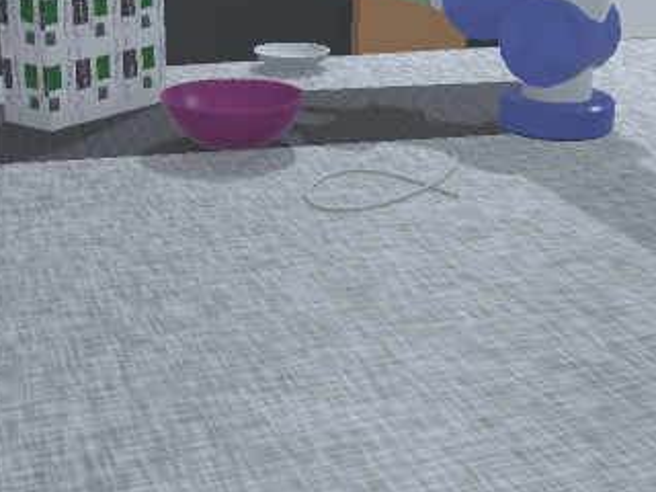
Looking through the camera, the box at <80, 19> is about 120 centimeters away.
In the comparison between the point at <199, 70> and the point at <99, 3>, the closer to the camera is the point at <99, 3>.
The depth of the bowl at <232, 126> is 110 centimeters.
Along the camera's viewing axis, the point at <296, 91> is 118 centimeters out.
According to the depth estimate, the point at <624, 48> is 167 centimeters from the camera.
